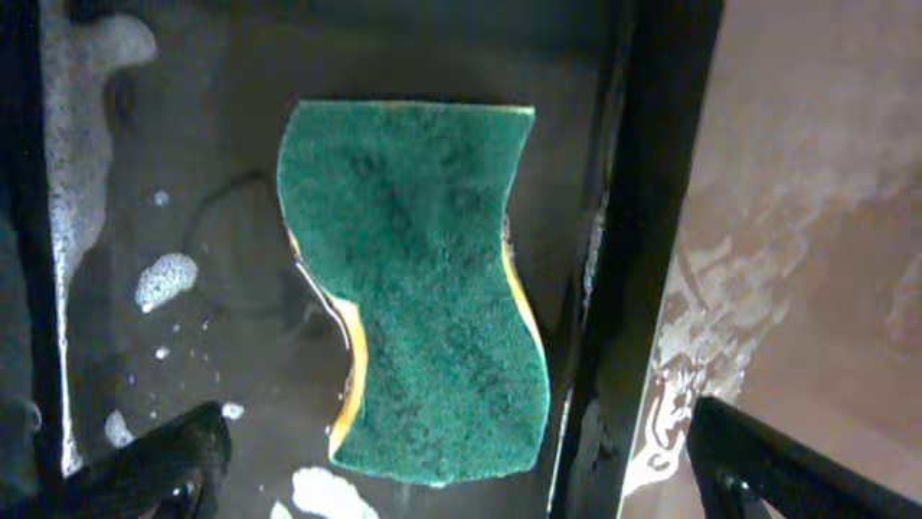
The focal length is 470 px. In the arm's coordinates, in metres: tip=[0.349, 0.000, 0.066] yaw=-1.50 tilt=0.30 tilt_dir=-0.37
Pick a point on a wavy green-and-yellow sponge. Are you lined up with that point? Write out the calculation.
Wavy green-and-yellow sponge: at (418, 289)
Where the gripper would land: (440, 348)
Offset right in the picture ≈ -0.007 m
Offset up in the picture ≈ 0.019 m
Picture right, in the arm's axes = (cos(yaw), sin(yaw)) = (cos(-1.50), sin(-1.50)) = (0.071, -0.997)
Picture up, in the arm's axes = (-sin(yaw), cos(yaw)) = (0.997, 0.071)
Move = offset right · picture right + offset up · picture up = -0.007 · (0.071, -0.997) + 0.019 · (0.997, 0.071) = (0.018, 0.008) m
Target = tip + move = (0.349, 0.000) + (0.018, 0.008) = (0.367, 0.008) m
Length of the move = √(0.018² + 0.008²) = 0.01970 m
Lined up (within 0.02 m)? 0.01970 < 0.02, so yes
